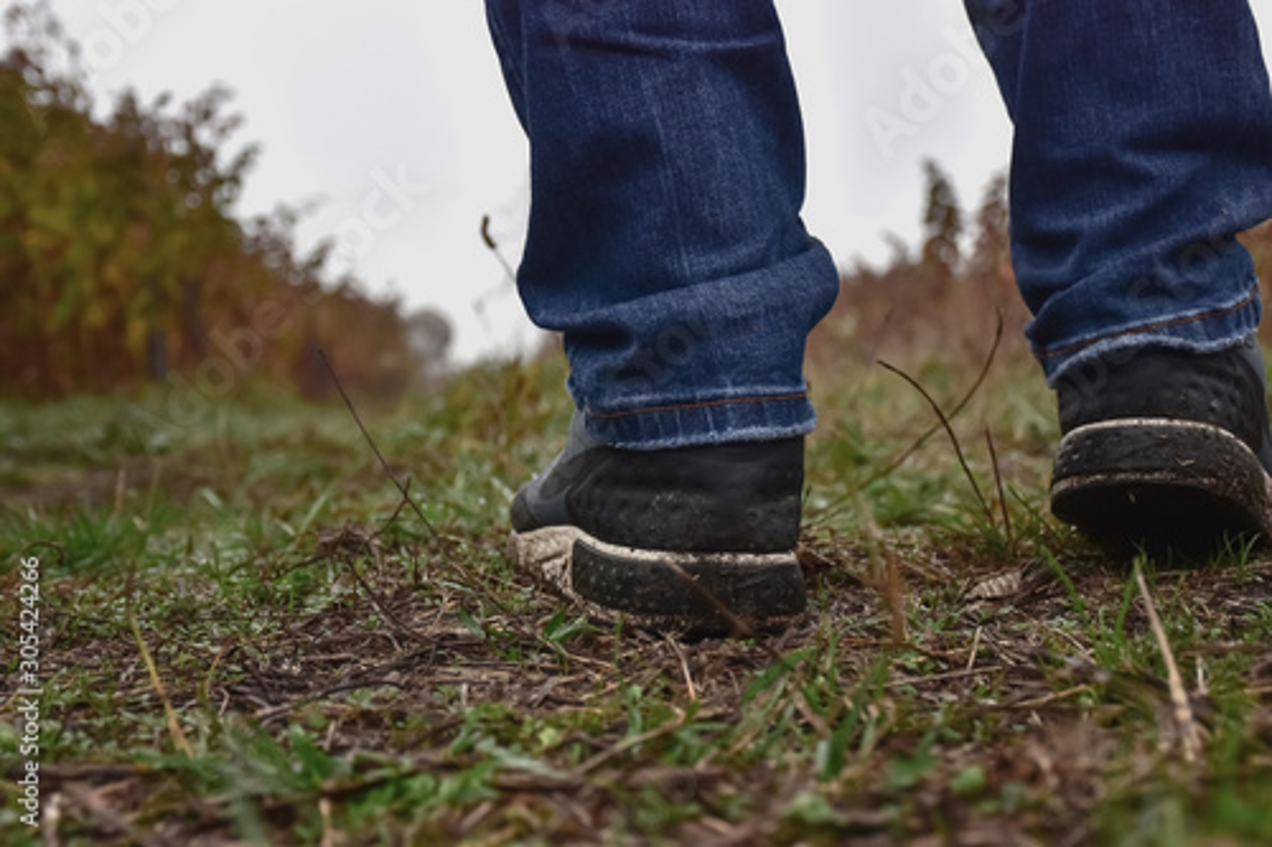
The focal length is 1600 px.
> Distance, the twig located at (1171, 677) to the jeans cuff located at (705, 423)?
0.322 meters
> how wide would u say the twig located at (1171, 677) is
0.006 meters
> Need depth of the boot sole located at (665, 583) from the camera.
0.994 meters
